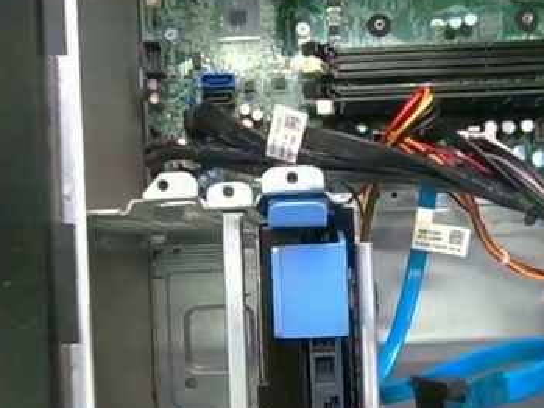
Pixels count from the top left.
- What's the range from the camera to the disk seen at (310, 288)?
- It's 17.1 cm away.
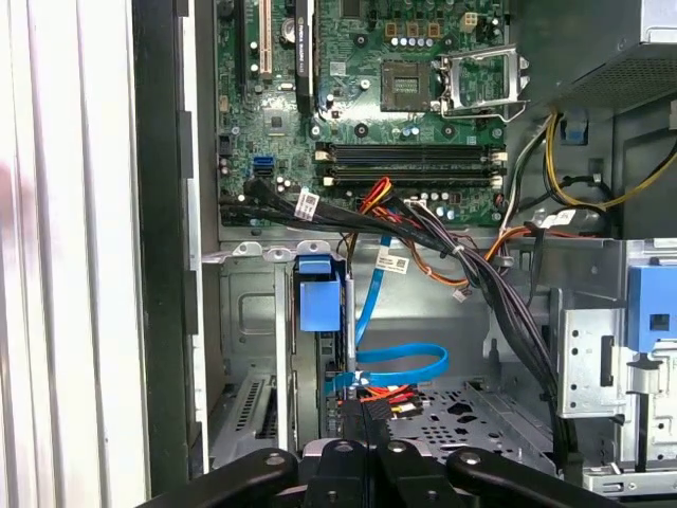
- What's the range from the camera to the surface at (16, 473)?
- It's 37.2 cm away.
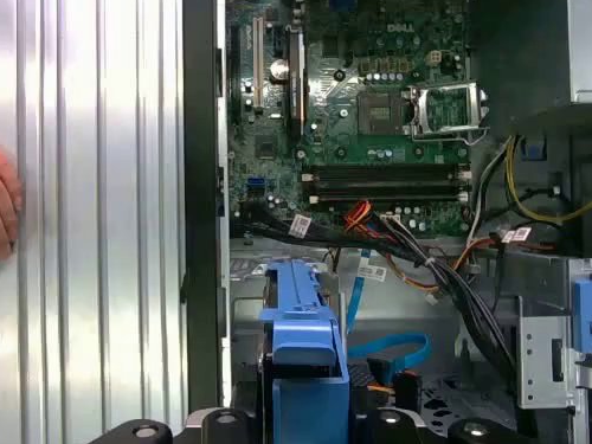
- What's the range from the camera to the surface at (368, 162)?
- It's 45.5 cm away.
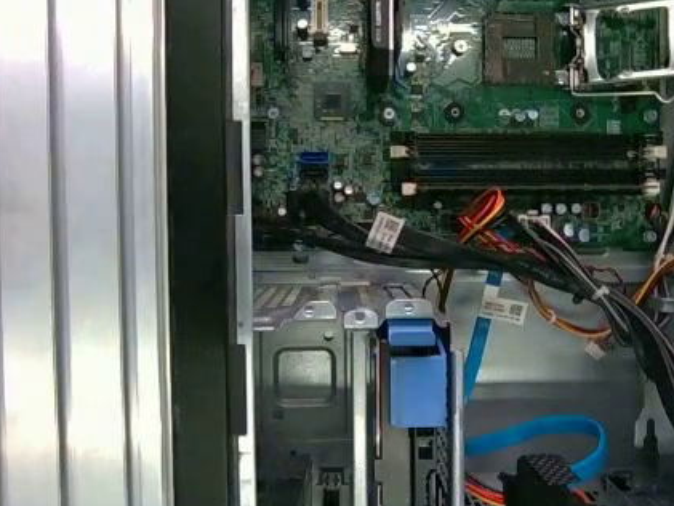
- What's the range from the camera to the green board seen at (509, 52)?
- It's 36.3 cm away.
